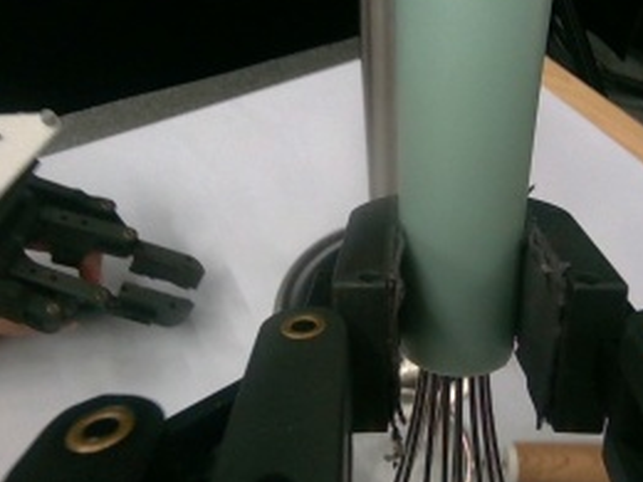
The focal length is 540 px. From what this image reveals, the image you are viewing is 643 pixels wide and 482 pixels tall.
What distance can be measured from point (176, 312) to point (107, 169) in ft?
0.661

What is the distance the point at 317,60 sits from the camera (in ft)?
4.677

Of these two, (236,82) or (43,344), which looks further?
(236,82)

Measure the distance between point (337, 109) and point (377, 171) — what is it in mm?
246

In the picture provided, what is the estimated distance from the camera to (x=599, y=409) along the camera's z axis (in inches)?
2.93

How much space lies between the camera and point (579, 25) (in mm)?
1315

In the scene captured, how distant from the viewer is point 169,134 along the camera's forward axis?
479 millimetres

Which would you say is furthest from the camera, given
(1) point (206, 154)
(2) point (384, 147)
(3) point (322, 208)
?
(1) point (206, 154)

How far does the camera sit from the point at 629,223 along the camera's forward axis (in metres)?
0.367

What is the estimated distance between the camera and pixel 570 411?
2.99 inches

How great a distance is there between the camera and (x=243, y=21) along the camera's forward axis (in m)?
1.293

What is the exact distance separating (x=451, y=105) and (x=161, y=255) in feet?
0.897

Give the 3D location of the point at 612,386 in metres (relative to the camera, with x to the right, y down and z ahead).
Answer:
(0.041, 0.021, 0.071)

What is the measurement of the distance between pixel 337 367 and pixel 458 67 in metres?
0.045

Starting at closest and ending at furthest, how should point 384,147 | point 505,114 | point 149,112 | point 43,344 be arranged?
point 505,114
point 384,147
point 43,344
point 149,112

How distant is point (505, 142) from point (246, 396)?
0.052m

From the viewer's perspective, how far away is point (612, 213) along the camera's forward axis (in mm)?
374

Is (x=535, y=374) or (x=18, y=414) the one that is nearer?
(x=535, y=374)

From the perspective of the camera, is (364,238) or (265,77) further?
(265,77)

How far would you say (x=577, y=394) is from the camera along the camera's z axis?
0.075 meters

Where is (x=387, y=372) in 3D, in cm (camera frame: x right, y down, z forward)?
(1.0, 1.9, 7.9)

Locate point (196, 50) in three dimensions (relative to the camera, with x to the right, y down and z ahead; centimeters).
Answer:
(-28.8, -45.0, 130.4)
